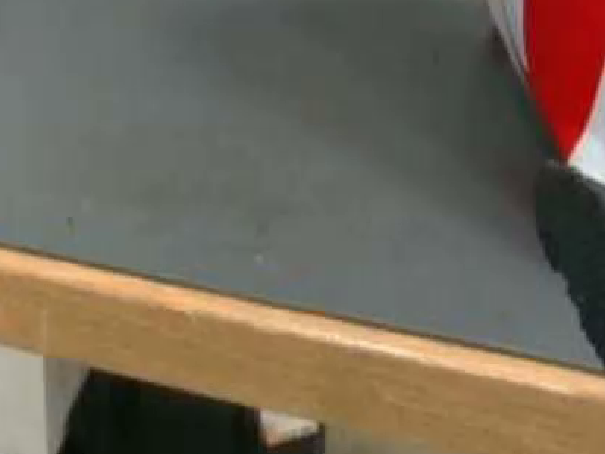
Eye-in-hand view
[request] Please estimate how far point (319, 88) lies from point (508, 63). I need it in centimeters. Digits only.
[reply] 12
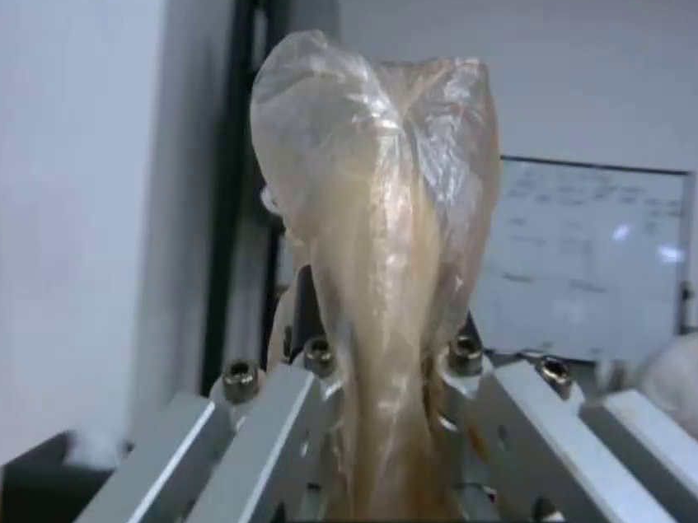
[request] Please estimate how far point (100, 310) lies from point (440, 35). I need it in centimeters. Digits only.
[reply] 288
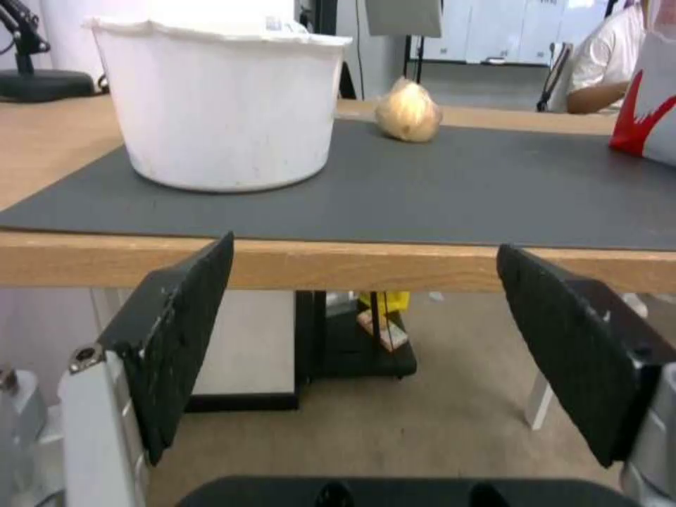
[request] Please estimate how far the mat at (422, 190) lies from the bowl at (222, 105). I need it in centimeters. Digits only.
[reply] 20
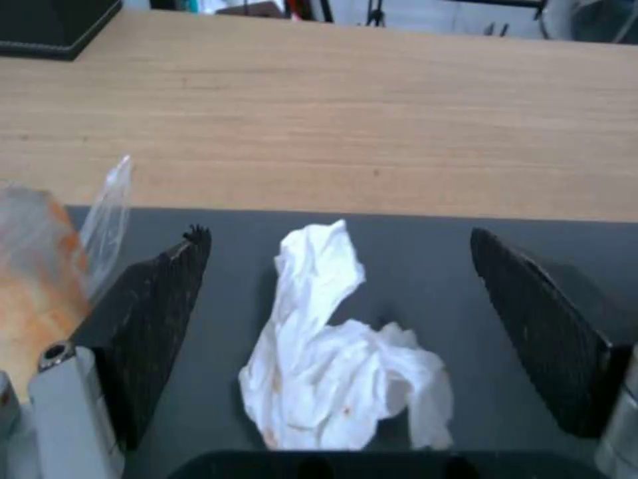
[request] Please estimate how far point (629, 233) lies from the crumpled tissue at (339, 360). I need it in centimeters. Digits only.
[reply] 21
